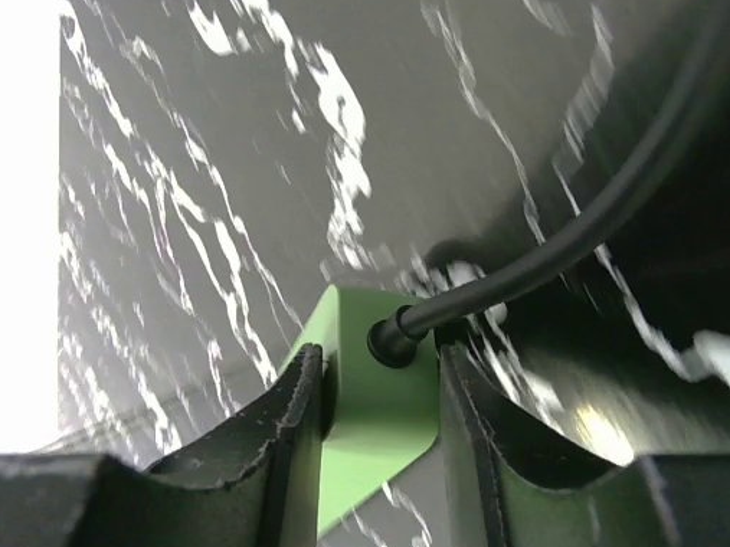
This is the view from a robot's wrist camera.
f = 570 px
Could you tell me how far apart the surface at [219, 360] and the surface at [343, 330] really are? 18.5 centimetres
i need the depth for the surface at [556, 202] 12.7 centimetres
Taking depth into account, what's the distance between the surface at [627, 268] and the surface at [514, 216]? 3.0 centimetres
Given the surface at [219, 360] and the surface at [514, 216], return the one closer to the camera. the surface at [514, 216]
Compare the depth of the surface at [265, 455] and the surface at [321, 141]. Which is farther? the surface at [321, 141]
Camera distance of the surface at [343, 330]? 13.6 centimetres
The surface at [627, 268] — depth? 11.8 centimetres
